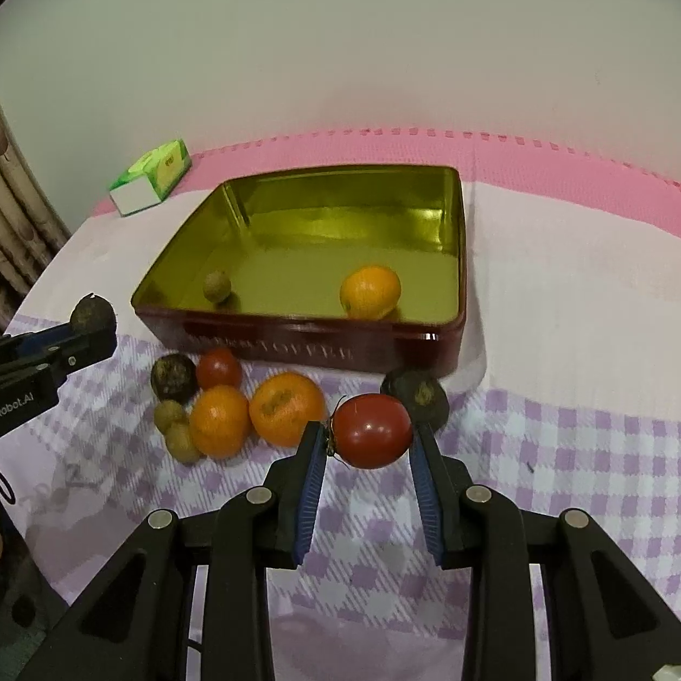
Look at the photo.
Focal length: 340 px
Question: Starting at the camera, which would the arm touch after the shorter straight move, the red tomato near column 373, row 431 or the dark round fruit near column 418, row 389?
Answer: the red tomato

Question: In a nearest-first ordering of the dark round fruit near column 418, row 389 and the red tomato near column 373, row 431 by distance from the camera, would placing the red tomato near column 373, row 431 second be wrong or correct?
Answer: wrong

